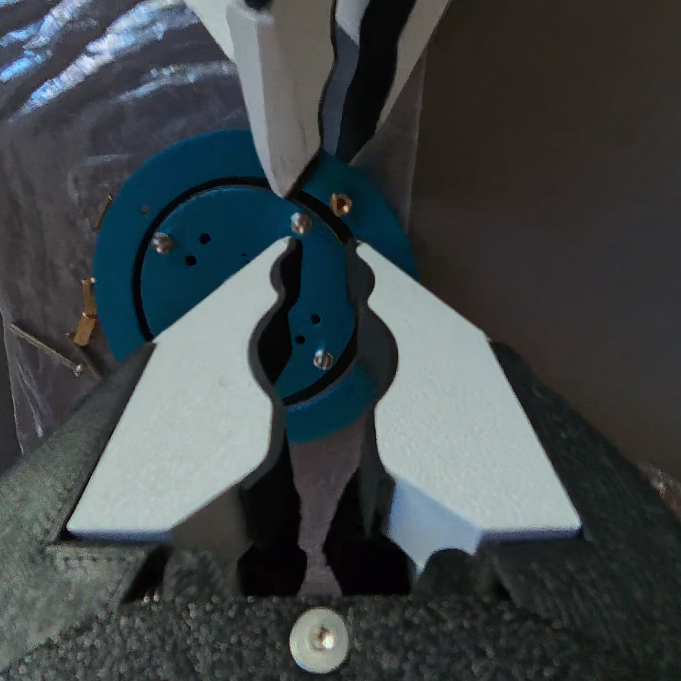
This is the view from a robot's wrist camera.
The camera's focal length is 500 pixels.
Query: Out of pixel 521,587 and pixel 375,317, which is closer in?
Result: Pixel 521,587.
Query: For this image, is pixel 362,47 less than 20 centimetres away from the camera? Answer yes or no.
Result: Yes.
Query: Which is the closer of the two, pixel 32,346 or pixel 317,186?
Result: Pixel 317,186.
Query: Pixel 10,417 or pixel 15,169, farther from camera?
Result: Pixel 10,417.
Query: Using depth, how far is pixel 375,317 from pixel 362,47?
Result: 9.6 centimetres.
Query: Taking depth into account, what's the distance between pixel 32,346 and pixel 317,186?
Result: 15.4 centimetres.
